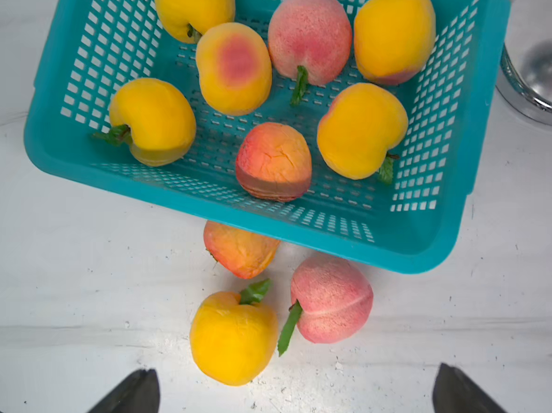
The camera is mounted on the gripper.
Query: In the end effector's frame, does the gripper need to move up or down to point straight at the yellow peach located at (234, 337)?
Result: down
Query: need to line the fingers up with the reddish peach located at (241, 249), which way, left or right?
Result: left
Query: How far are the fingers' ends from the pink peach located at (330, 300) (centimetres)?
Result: 17.0
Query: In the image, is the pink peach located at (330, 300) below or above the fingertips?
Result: above
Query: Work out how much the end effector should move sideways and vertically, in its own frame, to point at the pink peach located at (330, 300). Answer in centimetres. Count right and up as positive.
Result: [2.8, -9.3]
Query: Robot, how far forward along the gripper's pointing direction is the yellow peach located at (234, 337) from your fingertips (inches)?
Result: 5.2
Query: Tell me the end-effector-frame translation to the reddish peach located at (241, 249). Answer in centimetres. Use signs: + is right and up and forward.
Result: [-4.9, -6.6, 17.0]
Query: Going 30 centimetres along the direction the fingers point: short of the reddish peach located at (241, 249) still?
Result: nope
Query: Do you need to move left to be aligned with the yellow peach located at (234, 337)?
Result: yep
